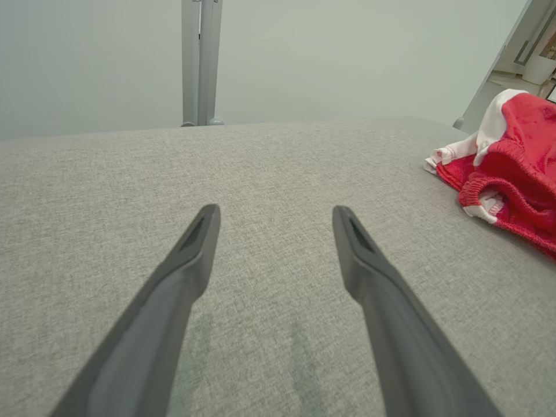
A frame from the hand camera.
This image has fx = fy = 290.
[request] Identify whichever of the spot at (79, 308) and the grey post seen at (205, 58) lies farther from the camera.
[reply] the grey post seen at (205, 58)
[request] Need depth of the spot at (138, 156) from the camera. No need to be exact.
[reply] 241 millimeters
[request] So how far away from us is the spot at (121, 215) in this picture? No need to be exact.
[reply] 177 millimeters
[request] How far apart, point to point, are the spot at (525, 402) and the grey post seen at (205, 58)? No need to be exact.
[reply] 627 millimeters
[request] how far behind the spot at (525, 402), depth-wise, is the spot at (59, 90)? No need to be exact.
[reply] 304 millimeters
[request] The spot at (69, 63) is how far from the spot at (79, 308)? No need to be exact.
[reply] 489 millimeters
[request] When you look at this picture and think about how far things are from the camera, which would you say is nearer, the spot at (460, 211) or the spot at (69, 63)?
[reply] the spot at (460, 211)
